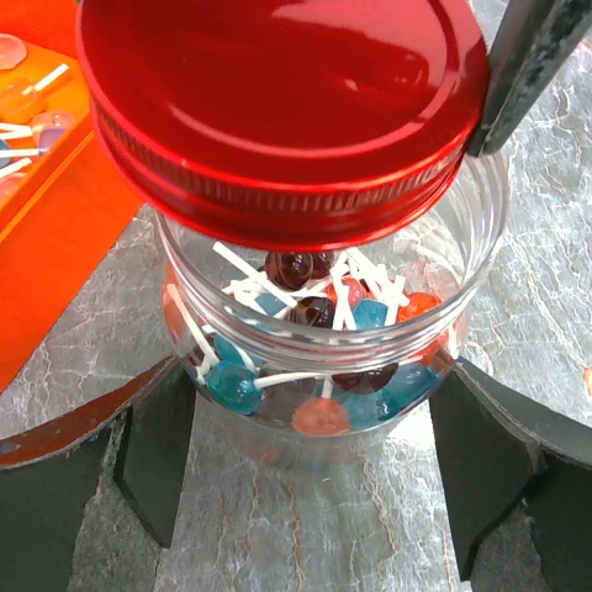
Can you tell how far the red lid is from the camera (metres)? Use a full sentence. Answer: The distance between the lens and the red lid is 0.063 m.
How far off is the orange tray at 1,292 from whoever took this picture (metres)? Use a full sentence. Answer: In this image, the depth of the orange tray is roughly 0.166 m.
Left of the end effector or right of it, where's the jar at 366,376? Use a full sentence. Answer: Aligning the TCP with the jar at 366,376 requires a shift to the right.
